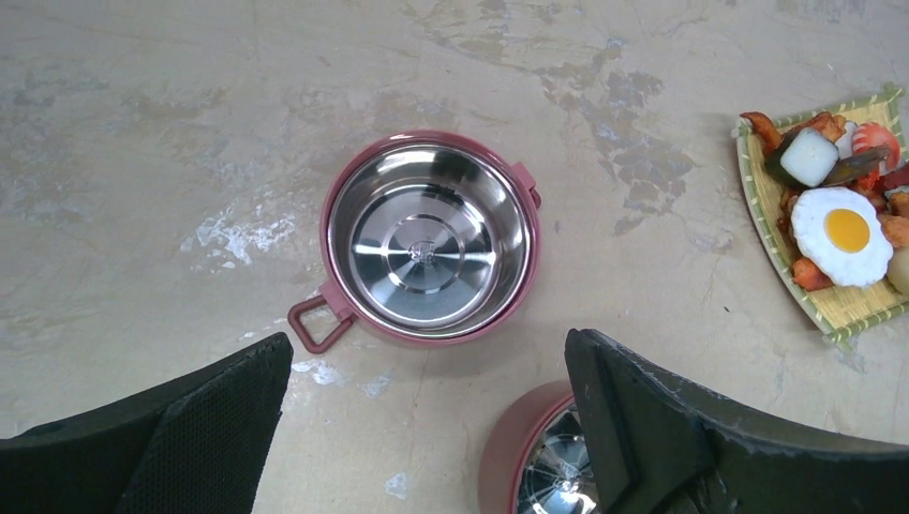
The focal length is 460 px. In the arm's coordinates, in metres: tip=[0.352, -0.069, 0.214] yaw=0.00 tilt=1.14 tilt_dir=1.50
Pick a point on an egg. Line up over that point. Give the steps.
Egg: pixel (837, 235)
Where the gripper would land: (401, 371)
Error right in the image ≈ 0.362 m
Error up in the image ≈ 0.116 m
Image right, in the arm's axes = (cos(yaw), sin(yaw)) = (cos(0.00), sin(0.00)) = (1.000, 0.000)
Image up, in the arm's axes = (-sin(yaw), cos(yaw)) = (0.000, 1.000)
Move = error right × image right + error up × image up = 0.362 × (1.000, 0.000) + 0.116 × (0.000, 1.000) = (0.362, 0.116) m
New position = tip + move = (0.352, -0.069) + (0.362, 0.116) = (0.714, 0.047) m
Length of the move = √(0.362² + 0.116²) = 0.380 m
Already lined up (within 0.02 m)? 0.380 ≥ 0.02, so no
